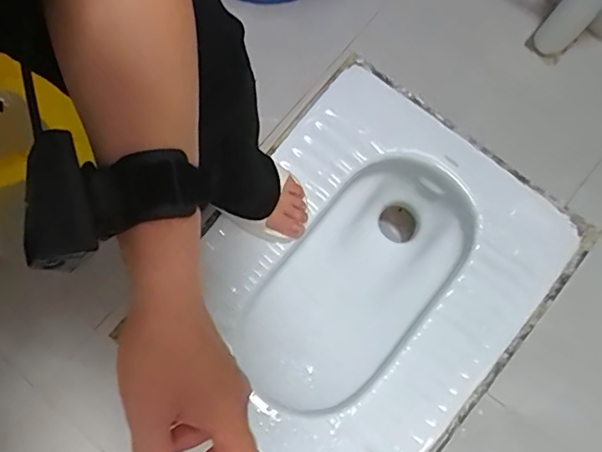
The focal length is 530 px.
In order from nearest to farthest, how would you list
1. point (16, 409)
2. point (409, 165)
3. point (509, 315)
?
point (16, 409)
point (509, 315)
point (409, 165)

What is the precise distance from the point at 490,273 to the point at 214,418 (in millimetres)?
607

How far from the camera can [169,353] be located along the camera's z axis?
256mm

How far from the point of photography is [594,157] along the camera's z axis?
2.891 ft

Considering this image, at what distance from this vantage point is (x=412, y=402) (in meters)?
0.715

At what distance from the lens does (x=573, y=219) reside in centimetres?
80.3

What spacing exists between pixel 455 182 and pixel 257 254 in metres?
0.317

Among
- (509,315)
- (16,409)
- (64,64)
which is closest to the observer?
(64,64)

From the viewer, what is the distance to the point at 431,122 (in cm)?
82.6

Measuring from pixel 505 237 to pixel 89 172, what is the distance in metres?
0.653

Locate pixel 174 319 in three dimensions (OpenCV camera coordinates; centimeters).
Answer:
(-6.4, 4.7, 25.9)

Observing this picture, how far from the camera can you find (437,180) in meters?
0.847

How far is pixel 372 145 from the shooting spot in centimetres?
81.6

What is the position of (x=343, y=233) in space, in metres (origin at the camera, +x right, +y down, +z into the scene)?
(0.070, 0.013, 0.899)

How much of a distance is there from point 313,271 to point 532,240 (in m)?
0.328

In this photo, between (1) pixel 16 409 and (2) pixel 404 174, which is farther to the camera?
(2) pixel 404 174

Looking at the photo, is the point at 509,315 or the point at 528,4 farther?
the point at 528,4

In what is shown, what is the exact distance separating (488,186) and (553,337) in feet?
0.794

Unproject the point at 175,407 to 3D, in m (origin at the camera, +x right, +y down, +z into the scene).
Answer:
(-0.064, 0.092, 0.258)

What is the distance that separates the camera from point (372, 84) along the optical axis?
83.7 cm

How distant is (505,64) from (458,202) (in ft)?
0.799

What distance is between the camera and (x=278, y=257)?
2.534 ft
